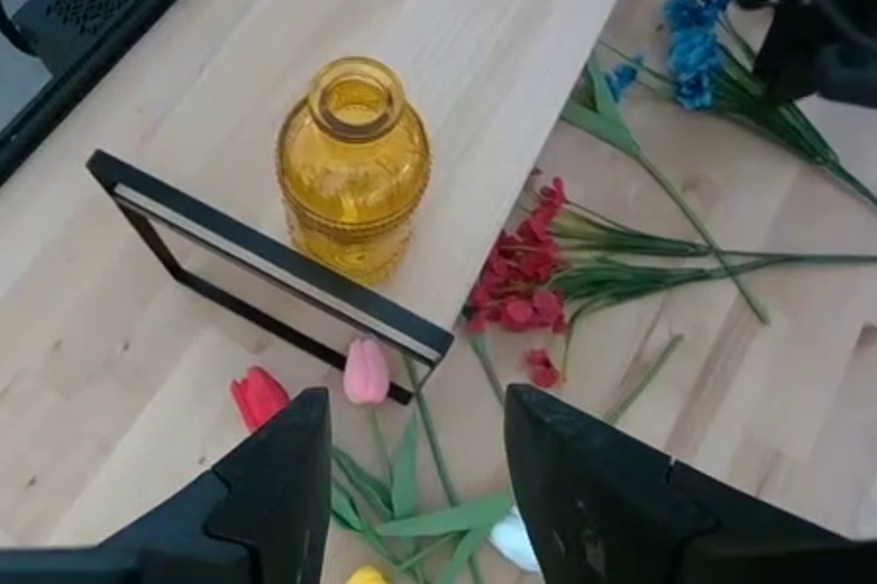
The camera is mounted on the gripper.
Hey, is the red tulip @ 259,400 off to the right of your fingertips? nope
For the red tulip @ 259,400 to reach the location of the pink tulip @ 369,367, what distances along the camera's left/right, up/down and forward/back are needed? 7.5 cm right / 2.1 cm up / 1.4 cm forward
